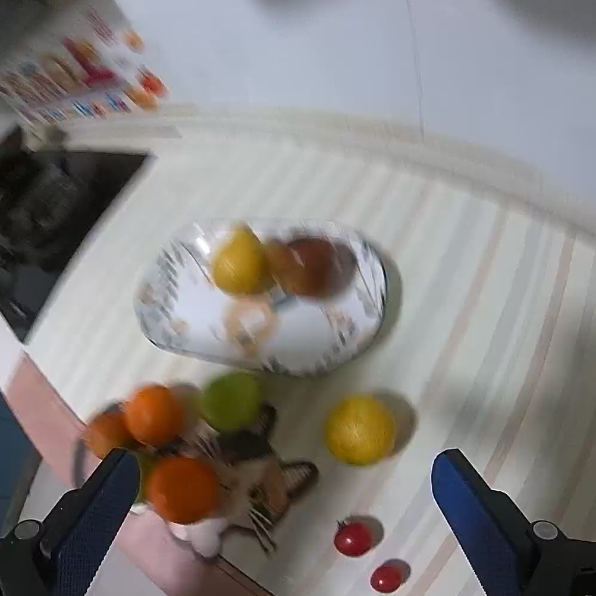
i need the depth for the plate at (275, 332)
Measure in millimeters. Roughly 363 millimetres from the viewpoint.
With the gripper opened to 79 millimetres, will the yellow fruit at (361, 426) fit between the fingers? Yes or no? yes
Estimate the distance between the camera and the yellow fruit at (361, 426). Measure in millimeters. Depth: 268 millimetres.
